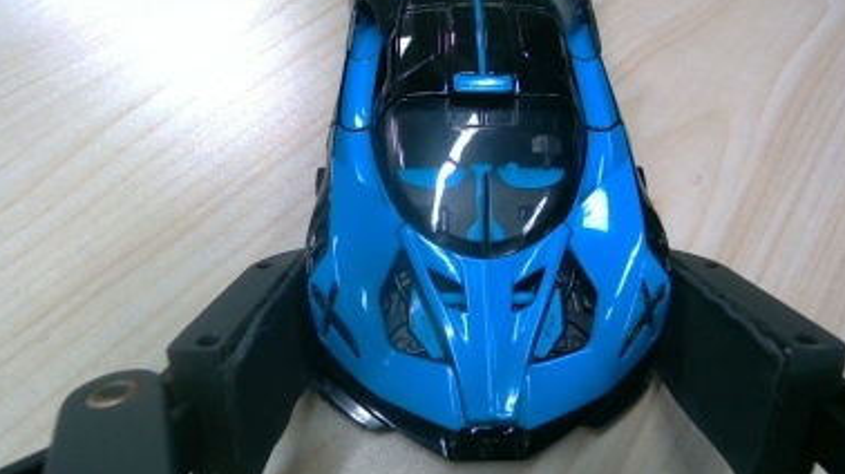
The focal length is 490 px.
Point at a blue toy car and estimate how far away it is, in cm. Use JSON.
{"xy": [488, 289], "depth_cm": 7.9}
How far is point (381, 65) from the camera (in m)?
0.095
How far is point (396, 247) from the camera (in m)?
0.082
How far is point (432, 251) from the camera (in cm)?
8.1
